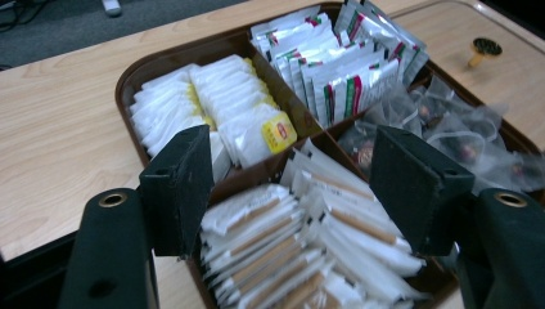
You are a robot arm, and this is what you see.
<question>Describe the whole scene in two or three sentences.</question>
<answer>A black gripper reaches over a brown tray with compartments on a light wood-look table. The compartments hold white packets with yellow tags, silver packets, long paper-wrapped sticks and small items in clear plastic. A grey floor shows at the top left.</answer>
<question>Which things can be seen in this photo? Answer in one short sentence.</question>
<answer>A divided brown tray of tea bags, silver packets, paper-wrapped sticks and clear plastic-wrapped items sits on a table, with black gripper fingers in front.</answer>
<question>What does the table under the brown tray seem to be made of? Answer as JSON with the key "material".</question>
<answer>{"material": "wood or wood-look laminate"}</answer>
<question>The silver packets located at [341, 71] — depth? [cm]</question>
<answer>23.6</answer>
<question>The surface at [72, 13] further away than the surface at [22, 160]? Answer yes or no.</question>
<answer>Yes</answer>
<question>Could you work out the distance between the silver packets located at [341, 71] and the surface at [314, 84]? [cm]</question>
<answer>2.8</answer>
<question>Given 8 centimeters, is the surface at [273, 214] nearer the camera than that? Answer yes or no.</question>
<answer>No</answer>
